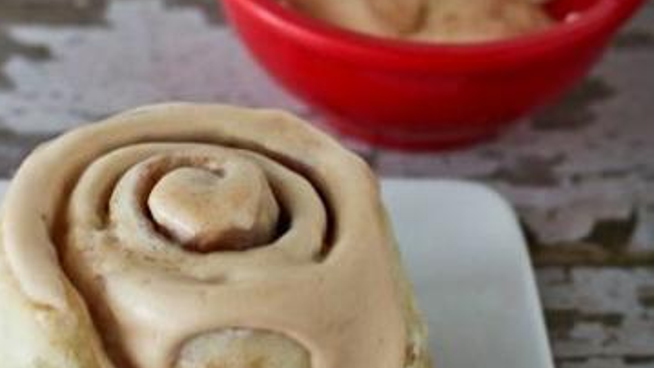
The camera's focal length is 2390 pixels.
distance from the frosted cinnamon roll near [184, 345] to the caramel frosting on roll near [215, 246]: 2.0 centimetres.
